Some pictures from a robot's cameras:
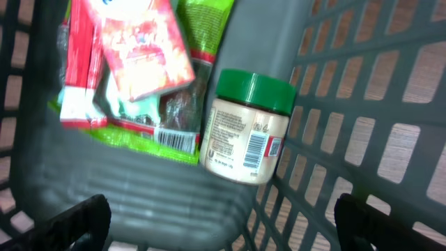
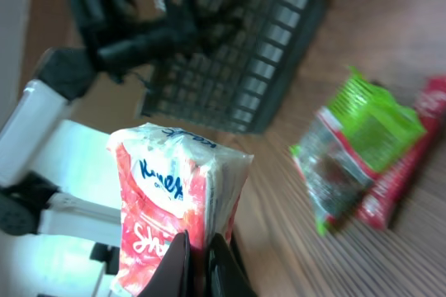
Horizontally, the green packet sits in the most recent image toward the right.
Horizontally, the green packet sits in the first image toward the left.
